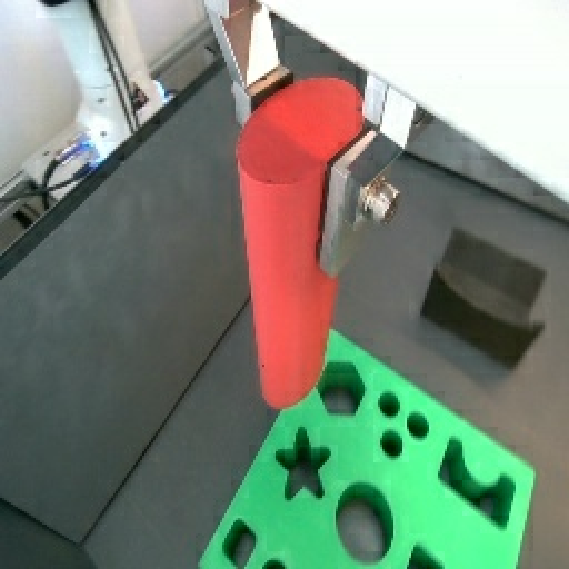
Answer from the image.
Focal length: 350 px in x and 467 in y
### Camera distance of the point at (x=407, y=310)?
47.7 cm.

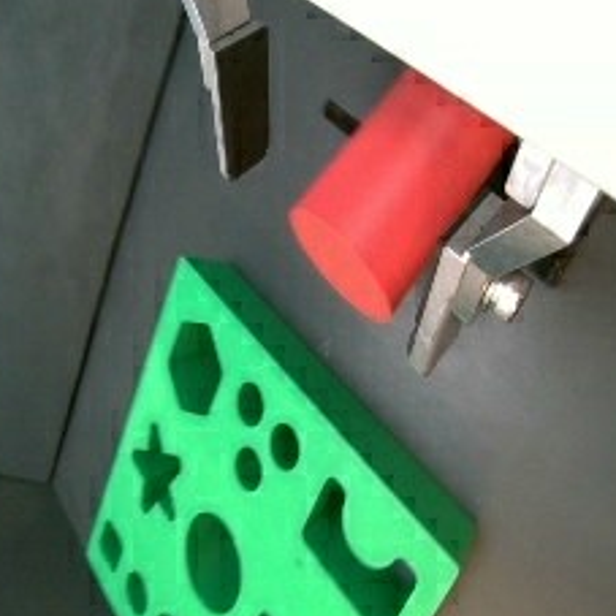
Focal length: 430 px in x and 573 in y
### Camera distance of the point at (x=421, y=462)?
26.3 cm.

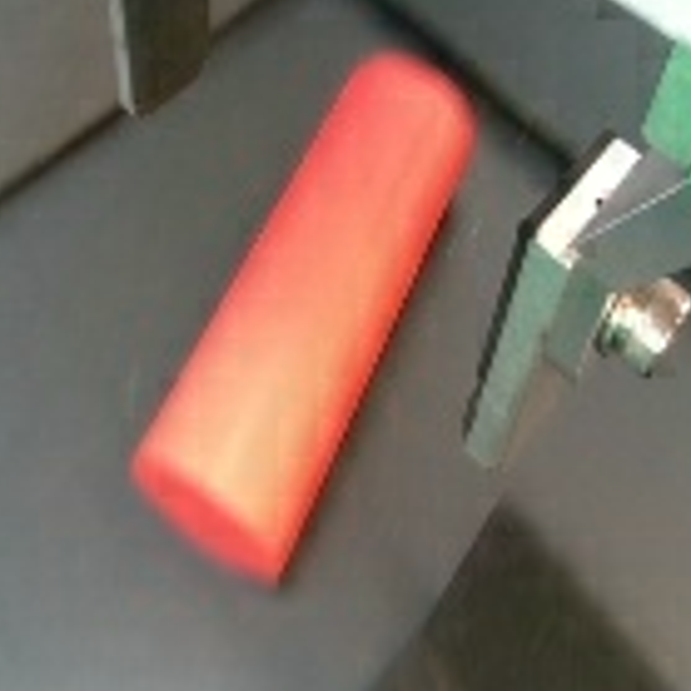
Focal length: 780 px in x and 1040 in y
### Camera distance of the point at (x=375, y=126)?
28.2 cm.

